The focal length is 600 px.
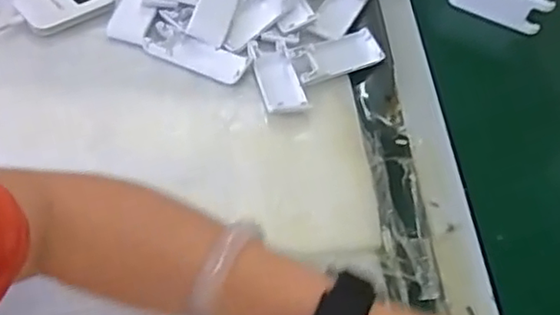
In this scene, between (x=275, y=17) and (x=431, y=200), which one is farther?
(x=275, y=17)

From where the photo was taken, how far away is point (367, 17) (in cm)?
69.5

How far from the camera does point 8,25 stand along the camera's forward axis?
22.20 inches

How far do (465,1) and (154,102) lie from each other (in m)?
0.401

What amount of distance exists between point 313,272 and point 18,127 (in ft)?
1.013

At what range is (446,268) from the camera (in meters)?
0.508

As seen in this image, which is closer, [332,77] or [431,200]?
[431,200]

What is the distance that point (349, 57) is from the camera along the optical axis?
2.064ft

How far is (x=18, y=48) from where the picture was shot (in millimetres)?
562

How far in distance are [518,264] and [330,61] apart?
0.437m

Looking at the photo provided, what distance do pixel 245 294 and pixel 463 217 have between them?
266 mm

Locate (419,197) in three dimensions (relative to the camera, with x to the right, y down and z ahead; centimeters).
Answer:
(11.9, 3.7, 55.4)

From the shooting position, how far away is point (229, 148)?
1.745 feet

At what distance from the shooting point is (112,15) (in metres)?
0.605

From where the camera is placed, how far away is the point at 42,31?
0.575 metres

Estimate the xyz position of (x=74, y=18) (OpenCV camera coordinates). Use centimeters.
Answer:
(-20.6, -13.9, 59.2)

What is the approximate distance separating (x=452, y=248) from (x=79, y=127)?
0.334 metres

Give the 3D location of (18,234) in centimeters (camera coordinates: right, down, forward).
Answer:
(-12.7, 3.7, 27.6)

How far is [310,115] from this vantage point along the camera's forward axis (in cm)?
56.0

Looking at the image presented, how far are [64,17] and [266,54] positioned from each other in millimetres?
205
